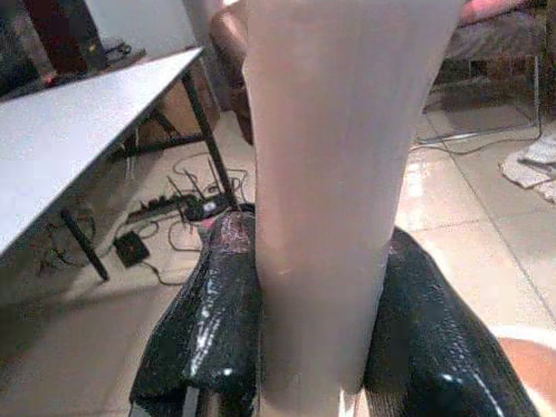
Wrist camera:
So how far away from us is the spot at (x=13, y=231) in this picture? No need to be exact.
approx. 505 millimetres
Tell me the distance from the camera to the spot at (x=266, y=258). No need to be exact.
approx. 70 millimetres
Between the spot at (x=53, y=200) and the spot at (x=360, y=299), which is at greater depth?
the spot at (x=53, y=200)
What is the Euclidean distance between the spot at (x=276, y=216) and the spot at (x=266, y=258)? No need to be exact.
approx. 9 millimetres
i need the depth for the spot at (x=276, y=216)
No need to be exact.
approx. 63 millimetres
Find the distance between the spot at (x=260, y=232) and the camera. No need to be exact.
approx. 68 millimetres
